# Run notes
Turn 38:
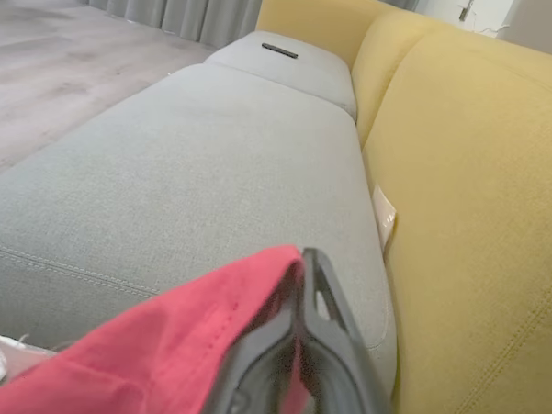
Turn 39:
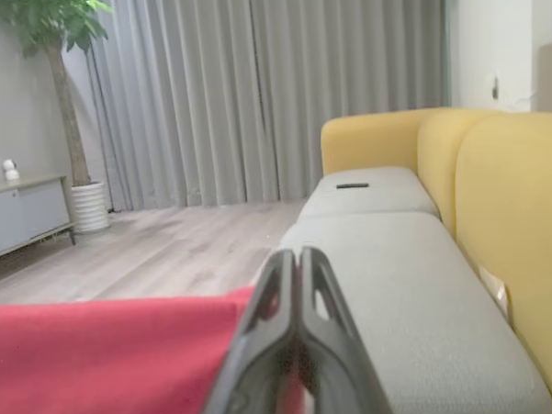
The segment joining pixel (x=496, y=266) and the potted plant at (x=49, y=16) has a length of 325 centimeters.
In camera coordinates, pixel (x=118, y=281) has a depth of 233 centimeters.
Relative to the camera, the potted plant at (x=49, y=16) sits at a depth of 312 centimeters.
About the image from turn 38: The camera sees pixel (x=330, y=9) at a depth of 248 centimeters.
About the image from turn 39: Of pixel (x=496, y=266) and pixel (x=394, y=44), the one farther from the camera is pixel (x=394, y=44).
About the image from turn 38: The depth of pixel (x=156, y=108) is 89 centimeters.
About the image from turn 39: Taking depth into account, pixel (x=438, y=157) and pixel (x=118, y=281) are 165 centimeters apart.
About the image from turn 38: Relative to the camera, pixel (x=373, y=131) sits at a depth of 133 centimeters.
